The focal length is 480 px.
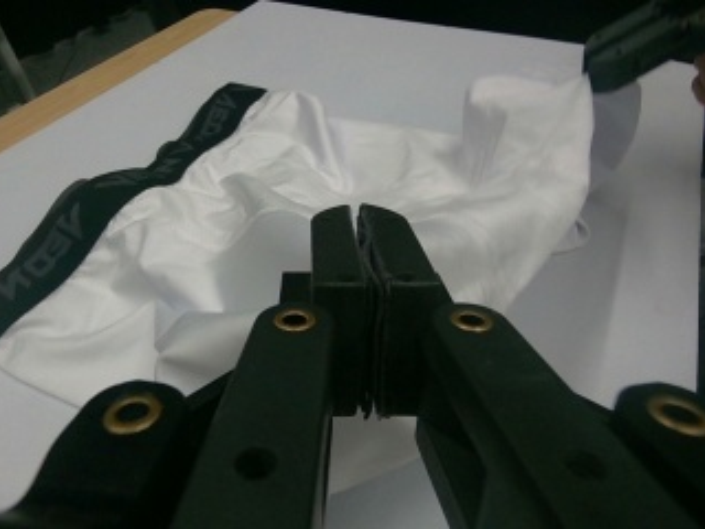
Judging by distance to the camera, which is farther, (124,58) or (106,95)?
(124,58)

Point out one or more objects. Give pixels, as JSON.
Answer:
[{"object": "shorts", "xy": [316, 188]}]

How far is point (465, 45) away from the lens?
0.523 meters

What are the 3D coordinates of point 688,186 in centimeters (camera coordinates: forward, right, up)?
(34.5, 23.2, 5.4)

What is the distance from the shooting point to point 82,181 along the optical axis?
0.987 feet

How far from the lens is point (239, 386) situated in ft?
0.205

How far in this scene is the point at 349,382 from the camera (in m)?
0.088

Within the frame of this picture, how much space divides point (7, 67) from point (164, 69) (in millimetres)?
1503

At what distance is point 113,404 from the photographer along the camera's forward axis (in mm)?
59

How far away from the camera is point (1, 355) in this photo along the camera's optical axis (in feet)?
0.800

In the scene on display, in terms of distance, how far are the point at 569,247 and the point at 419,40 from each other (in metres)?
0.338

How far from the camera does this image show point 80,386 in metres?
0.232

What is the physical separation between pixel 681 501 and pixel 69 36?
2.598m

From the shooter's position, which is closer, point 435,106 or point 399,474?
point 399,474

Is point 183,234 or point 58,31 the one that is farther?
point 58,31

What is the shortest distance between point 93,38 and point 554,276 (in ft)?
8.392

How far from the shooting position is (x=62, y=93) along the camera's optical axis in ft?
1.610

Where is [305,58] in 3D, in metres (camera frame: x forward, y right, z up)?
(0.500, -0.050, 0.217)
